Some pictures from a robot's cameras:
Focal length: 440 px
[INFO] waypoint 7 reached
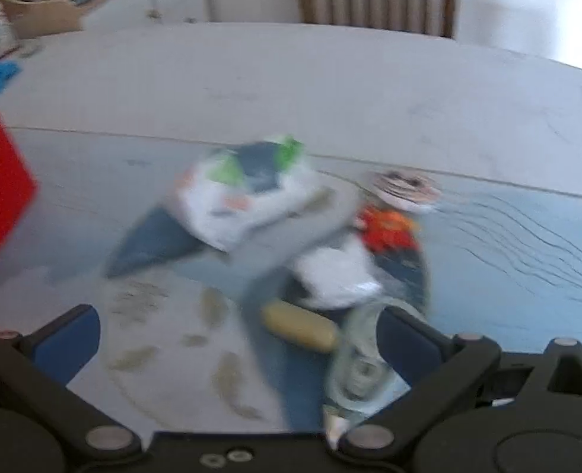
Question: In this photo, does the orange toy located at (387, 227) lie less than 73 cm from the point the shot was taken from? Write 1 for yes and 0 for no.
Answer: 1

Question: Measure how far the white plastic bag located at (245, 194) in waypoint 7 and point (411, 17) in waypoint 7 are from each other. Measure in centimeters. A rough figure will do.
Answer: Estimated: 103 cm.

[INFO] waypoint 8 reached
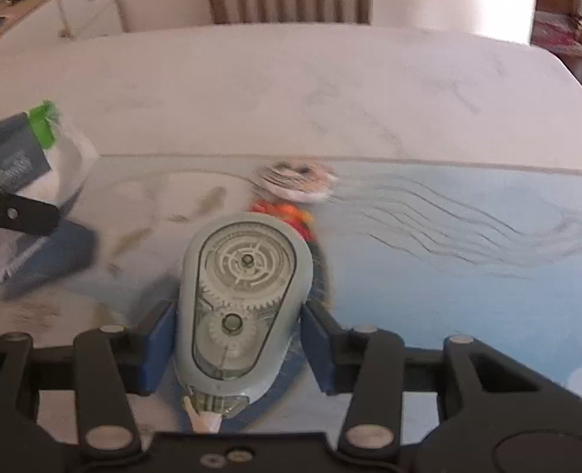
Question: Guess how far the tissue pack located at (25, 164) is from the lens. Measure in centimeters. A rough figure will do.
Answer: The depth is 21 cm.

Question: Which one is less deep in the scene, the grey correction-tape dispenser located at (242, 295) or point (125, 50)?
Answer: The grey correction-tape dispenser located at (242, 295) is in front.

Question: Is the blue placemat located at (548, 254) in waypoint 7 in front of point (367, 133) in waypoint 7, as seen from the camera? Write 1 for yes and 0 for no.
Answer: 1

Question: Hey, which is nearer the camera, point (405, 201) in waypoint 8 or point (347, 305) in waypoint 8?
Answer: I'd say point (347, 305) in waypoint 8.

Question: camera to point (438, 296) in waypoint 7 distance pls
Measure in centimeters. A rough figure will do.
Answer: Roughly 30 cm.

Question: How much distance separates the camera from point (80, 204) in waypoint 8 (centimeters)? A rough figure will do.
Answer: The camera is 35 cm from point (80, 204) in waypoint 8.

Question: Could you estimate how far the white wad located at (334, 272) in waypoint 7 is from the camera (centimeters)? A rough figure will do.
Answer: Close to 30 cm.

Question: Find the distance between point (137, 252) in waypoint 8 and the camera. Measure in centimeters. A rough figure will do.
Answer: Depth: 31 cm.

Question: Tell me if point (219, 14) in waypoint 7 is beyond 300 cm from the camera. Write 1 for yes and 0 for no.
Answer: 0

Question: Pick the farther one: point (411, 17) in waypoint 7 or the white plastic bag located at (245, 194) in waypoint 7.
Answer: Probably point (411, 17) in waypoint 7.

